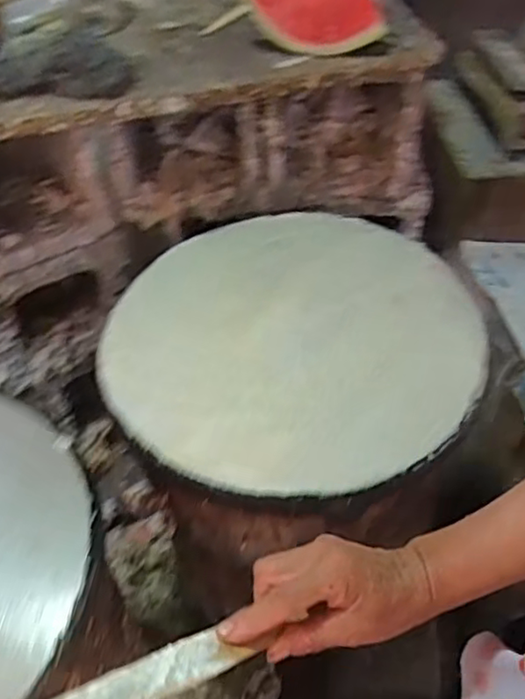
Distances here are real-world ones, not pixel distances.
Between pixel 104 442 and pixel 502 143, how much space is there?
38.94 inches

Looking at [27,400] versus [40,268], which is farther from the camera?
[27,400]

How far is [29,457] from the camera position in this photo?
1.861 ft

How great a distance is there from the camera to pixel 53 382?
0.97 metres

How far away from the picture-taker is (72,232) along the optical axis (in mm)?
876

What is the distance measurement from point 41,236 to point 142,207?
0.14 metres

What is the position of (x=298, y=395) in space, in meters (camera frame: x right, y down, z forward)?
(0.035, 0.045, 0.624)

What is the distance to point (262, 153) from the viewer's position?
2.859 feet

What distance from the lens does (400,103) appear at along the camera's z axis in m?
0.87

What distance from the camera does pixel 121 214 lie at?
904 millimetres

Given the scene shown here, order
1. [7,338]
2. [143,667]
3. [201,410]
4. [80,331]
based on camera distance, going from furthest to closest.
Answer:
[80,331] → [7,338] → [201,410] → [143,667]

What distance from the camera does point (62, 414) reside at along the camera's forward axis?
1037 mm

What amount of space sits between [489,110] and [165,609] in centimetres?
108.7

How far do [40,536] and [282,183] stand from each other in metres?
0.58

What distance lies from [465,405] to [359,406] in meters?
0.10

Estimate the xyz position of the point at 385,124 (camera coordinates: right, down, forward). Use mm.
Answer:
(165, -299, 913)

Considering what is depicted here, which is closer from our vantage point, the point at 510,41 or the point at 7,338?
the point at 7,338

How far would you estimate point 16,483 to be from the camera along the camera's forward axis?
0.55 m

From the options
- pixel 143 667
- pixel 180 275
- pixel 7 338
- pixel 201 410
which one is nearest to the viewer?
pixel 143 667

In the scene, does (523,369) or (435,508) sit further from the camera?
(435,508)

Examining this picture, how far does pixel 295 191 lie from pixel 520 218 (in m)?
0.67

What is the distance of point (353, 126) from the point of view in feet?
3.16

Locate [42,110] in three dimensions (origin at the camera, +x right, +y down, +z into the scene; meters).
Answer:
(-0.216, -0.233, 0.674)
